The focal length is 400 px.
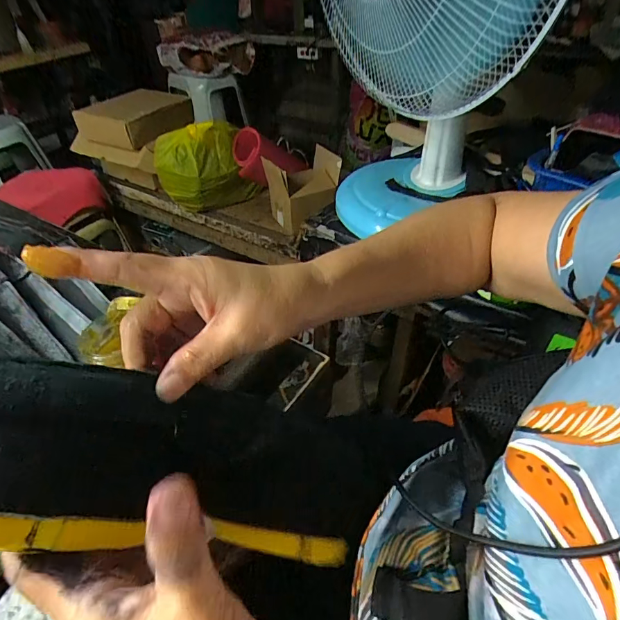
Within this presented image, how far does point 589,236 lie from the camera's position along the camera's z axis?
249 millimetres

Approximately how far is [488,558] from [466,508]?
0.077 meters

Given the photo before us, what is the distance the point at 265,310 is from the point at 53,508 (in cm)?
13.3

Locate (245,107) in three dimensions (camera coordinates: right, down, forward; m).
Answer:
(-0.383, -1.193, 2.389)

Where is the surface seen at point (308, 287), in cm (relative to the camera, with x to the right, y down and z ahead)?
(-0.1, -1.4, 25.0)

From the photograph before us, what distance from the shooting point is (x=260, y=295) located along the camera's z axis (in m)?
0.233

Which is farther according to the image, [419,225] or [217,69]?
[217,69]

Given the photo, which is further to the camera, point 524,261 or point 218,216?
point 218,216

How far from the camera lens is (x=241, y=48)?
79.69 inches

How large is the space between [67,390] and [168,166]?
0.973m

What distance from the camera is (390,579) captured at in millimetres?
300

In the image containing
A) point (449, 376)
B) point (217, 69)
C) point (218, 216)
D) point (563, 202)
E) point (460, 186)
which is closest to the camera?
point (563, 202)

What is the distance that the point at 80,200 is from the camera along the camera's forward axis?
50.22 inches

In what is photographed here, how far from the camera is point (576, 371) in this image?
22.5 centimetres

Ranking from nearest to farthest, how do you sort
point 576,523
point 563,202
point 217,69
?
point 576,523, point 563,202, point 217,69

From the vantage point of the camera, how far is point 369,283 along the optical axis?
28.9 cm

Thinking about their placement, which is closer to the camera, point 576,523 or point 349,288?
point 576,523

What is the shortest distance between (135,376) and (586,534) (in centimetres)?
23.8

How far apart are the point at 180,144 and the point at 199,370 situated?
98.7 cm

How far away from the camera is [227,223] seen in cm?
114.3

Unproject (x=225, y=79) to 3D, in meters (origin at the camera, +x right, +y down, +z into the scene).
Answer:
(-0.435, -1.181, 2.074)

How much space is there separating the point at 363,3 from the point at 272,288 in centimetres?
42.9

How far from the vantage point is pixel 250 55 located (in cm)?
213.2
